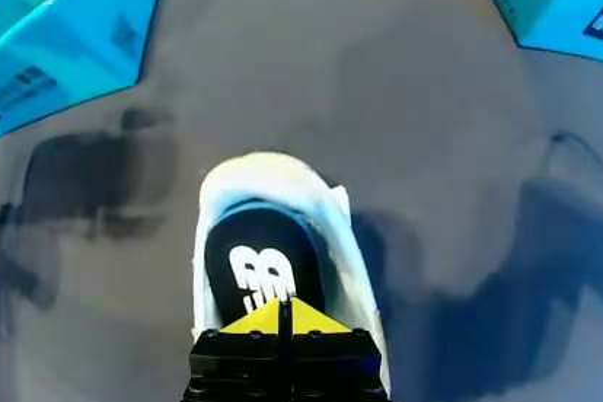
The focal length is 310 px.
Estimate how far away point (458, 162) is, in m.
0.221
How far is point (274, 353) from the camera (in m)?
0.073
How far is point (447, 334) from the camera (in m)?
0.195
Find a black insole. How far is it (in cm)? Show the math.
Position in the image: (261, 255)
Endpoints: (206, 270), (317, 254)
Apparent size = sqrt((317 - 206)^2 + (270 - 254)^2) = 112 px
Real size ≈ 5.5 cm
Depth = focal length * real size / apparent size = 310 * 5.5 / 112 = 15.2 cm
